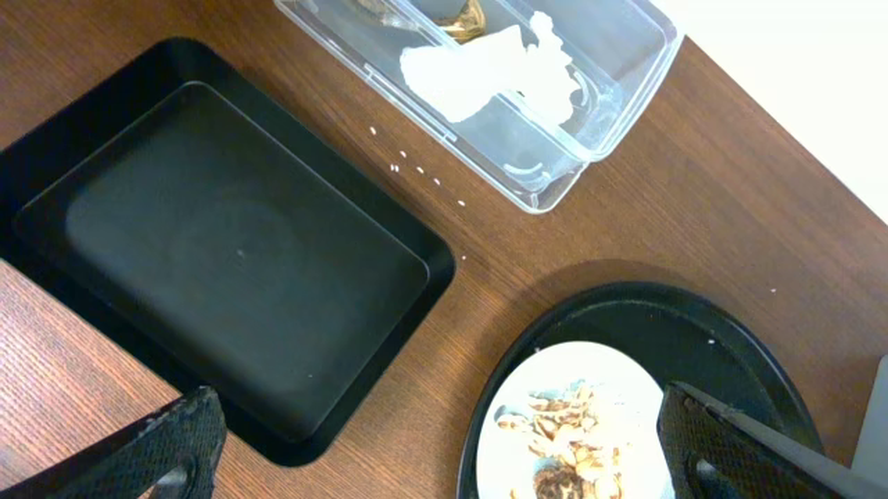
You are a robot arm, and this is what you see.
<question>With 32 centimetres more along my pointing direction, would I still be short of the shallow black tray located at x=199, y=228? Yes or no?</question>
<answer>No</answer>
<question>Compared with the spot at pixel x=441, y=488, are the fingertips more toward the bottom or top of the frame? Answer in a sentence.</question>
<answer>The fingertips are closer to the top edge than the spot at pixel x=441, y=488.</answer>
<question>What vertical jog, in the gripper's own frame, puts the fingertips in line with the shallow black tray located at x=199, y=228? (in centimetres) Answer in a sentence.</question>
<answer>The gripper's vertical error to the shallow black tray located at x=199, y=228, expressed in its own frame, is 5.8 centimetres down.</answer>
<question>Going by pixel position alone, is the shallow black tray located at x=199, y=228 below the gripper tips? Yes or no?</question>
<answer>No.</answer>
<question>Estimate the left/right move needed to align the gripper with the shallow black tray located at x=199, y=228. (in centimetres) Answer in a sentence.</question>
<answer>The lateral offset of the shallow black tray located at x=199, y=228 from the gripper fingertips is 18.0 centimetres to the left.</answer>
